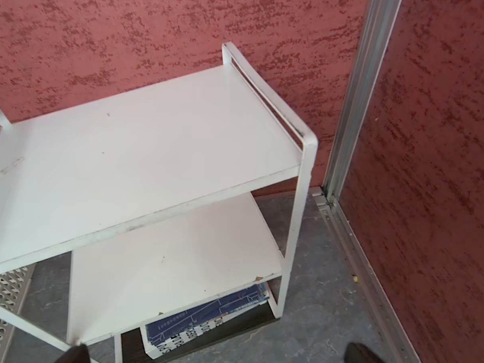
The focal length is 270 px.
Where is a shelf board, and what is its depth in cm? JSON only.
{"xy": [170, 265], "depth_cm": 38.1}
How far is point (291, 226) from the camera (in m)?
0.282
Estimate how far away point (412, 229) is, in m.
0.437
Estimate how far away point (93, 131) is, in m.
0.294
